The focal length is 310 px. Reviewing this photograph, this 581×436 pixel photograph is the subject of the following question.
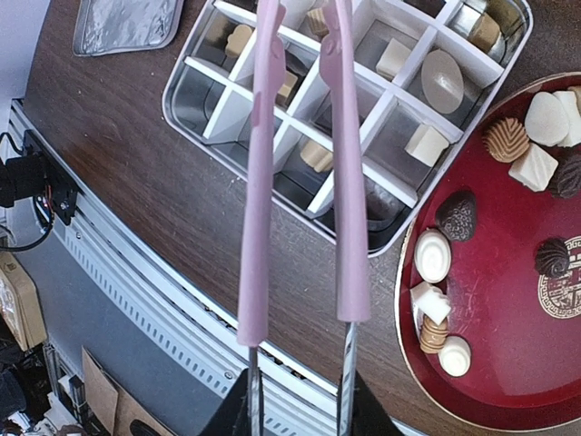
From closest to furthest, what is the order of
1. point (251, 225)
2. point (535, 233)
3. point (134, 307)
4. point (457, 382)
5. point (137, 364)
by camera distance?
point (251, 225)
point (535, 233)
point (457, 382)
point (134, 307)
point (137, 364)

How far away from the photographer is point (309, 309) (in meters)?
0.26

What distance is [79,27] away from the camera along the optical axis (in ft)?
0.90

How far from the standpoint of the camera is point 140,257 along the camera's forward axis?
320mm

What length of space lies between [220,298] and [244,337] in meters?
0.24

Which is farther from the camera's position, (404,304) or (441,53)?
(404,304)

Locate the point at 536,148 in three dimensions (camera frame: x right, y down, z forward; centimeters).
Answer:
(15.4, -4.3, 15.1)

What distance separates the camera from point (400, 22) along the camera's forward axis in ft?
0.51

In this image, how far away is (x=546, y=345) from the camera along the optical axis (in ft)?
0.61

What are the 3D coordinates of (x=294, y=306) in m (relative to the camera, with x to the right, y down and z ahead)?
(0.000, 0.080, 0.263)

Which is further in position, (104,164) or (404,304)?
(104,164)

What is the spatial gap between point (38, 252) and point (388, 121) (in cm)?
61.4

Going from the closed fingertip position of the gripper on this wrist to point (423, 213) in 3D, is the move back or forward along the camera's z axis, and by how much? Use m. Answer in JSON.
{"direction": "forward", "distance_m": 0.099}

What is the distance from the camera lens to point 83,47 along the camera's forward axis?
283mm

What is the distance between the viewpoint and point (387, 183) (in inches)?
6.32

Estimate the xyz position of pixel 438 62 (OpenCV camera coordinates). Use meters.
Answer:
(0.086, -0.093, 0.156)

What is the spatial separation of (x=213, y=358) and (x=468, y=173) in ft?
1.01

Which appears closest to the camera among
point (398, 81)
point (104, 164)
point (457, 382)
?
point (398, 81)

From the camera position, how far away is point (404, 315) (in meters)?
0.21

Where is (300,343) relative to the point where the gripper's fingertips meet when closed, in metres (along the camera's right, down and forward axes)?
(0.004, 0.065, 0.179)

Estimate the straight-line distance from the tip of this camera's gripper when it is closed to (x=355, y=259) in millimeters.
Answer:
52

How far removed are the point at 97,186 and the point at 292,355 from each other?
300 mm

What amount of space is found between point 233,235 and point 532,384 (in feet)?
1.03

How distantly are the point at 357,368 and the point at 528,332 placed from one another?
0.515 ft

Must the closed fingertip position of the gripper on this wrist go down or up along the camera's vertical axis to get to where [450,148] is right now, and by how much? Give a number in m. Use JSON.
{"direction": "up", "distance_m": 0.092}

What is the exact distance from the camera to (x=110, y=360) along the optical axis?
1.361ft

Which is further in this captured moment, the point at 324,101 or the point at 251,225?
the point at 324,101
